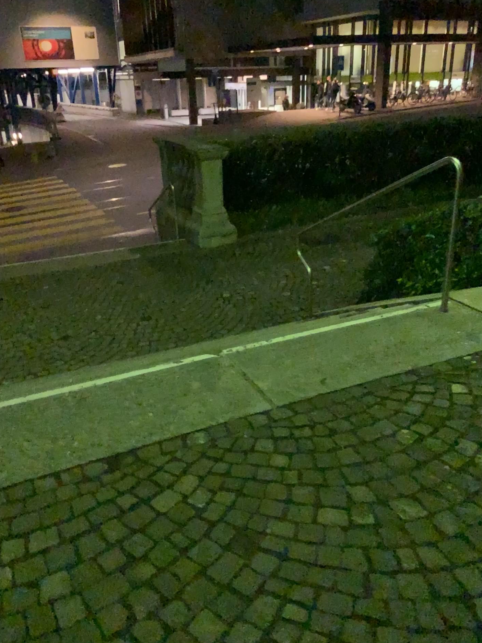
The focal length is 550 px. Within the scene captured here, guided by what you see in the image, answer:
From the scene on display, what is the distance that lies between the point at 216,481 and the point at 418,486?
766 mm

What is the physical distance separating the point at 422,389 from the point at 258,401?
821 mm

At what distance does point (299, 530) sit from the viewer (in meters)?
1.90

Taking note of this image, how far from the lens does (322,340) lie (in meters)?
3.29

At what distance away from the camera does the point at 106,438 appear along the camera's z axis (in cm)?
244

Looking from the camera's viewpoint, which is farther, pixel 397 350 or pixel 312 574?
pixel 397 350

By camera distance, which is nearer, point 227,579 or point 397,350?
point 227,579

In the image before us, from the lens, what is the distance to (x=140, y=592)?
5.55 feet

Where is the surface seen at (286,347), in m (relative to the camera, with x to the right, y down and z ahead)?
(0.27, 0.15, 3.20)

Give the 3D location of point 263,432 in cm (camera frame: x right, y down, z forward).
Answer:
(10, 50, 246)

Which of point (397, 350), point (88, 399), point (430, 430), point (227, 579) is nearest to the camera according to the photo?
point (227, 579)

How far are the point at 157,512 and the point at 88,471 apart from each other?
0.41 m

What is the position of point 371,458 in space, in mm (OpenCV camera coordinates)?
(534, 561, 2248)

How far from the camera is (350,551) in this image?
5.95 ft

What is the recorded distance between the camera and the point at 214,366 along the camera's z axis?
3019 millimetres

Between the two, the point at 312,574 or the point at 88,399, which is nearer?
the point at 312,574

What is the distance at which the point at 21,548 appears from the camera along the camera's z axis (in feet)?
6.13

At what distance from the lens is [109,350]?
4.93 metres

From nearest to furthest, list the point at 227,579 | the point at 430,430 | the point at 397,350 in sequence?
the point at 227,579 < the point at 430,430 < the point at 397,350

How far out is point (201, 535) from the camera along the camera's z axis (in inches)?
74.5

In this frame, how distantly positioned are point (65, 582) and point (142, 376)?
1.33 m

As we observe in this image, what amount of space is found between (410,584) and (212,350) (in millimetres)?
1790

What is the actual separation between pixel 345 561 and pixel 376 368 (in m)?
1.33
